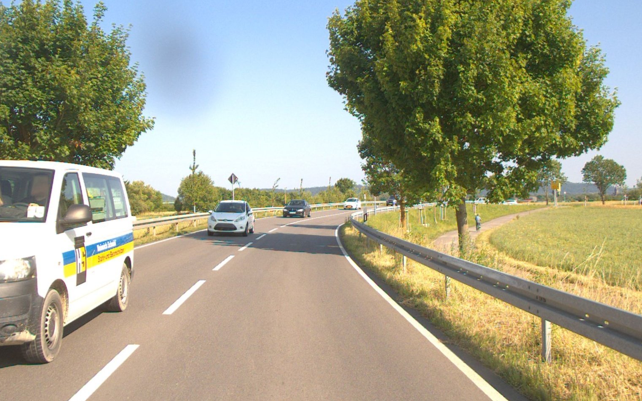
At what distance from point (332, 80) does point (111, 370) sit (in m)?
18.2

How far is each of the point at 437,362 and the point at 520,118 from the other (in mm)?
13749

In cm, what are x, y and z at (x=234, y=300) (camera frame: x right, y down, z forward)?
(-134, 148, 1051)

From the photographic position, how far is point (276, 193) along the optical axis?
77096 mm

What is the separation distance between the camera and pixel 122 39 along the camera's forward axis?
2312 cm

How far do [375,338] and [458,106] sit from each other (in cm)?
1146

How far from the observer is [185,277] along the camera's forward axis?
44.1ft

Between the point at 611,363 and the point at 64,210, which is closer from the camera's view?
the point at 611,363

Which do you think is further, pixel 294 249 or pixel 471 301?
pixel 294 249

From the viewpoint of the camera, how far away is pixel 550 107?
18.9 meters

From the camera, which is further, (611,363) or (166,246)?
(166,246)

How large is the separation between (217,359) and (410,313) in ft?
12.4

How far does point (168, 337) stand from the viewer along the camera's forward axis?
756 cm

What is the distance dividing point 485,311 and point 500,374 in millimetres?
3013

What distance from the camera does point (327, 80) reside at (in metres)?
23.1

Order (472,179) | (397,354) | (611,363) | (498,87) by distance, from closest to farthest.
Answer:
(611,363) < (397,354) < (498,87) < (472,179)

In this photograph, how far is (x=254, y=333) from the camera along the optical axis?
7.86 metres

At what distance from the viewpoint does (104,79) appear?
21946 millimetres

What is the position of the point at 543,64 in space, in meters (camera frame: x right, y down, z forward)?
(6.49, -3.80, 20.13)

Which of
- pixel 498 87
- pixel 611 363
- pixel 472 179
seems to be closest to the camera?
pixel 611 363

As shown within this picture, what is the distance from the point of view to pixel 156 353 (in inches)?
267

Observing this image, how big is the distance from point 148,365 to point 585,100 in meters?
18.5

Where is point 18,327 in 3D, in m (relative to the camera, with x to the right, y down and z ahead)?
(-3.52, 1.41, 7.81)
